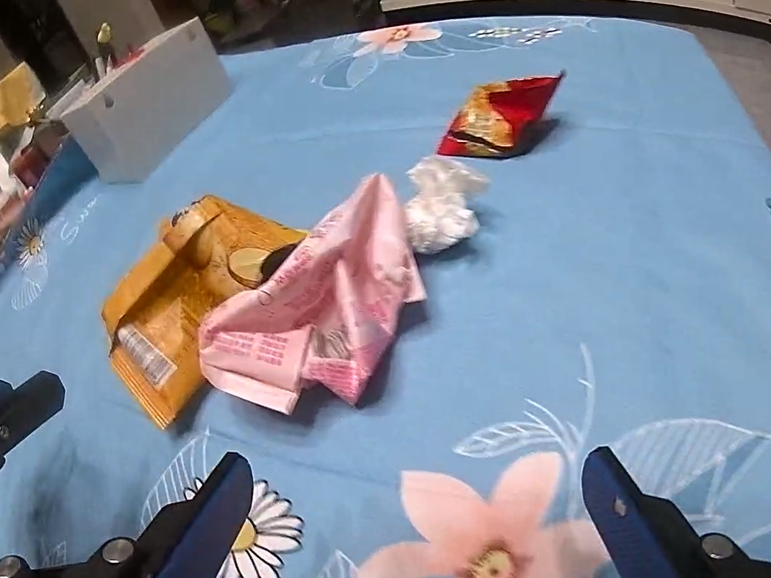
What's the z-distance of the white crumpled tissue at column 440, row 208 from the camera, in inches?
9.0 inches
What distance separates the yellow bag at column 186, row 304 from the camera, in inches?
8.6 inches
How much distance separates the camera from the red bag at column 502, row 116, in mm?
268 millimetres
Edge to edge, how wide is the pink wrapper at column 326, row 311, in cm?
6.2 centimetres
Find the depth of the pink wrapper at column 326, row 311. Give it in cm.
19.5 centimetres
